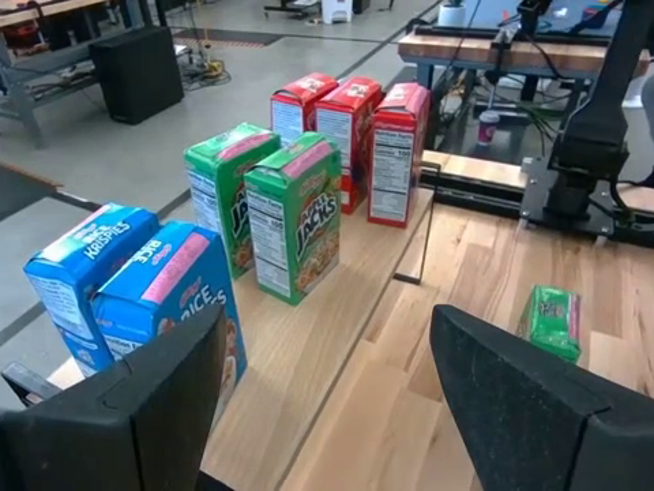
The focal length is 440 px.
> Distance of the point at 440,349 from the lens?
10.3cm.
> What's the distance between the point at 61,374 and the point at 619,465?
36.5cm.
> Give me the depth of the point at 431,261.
65.5cm.
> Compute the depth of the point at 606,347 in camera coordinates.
52.9cm.
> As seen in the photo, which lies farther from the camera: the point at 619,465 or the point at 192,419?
The point at 192,419.
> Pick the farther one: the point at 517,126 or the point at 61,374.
The point at 517,126.
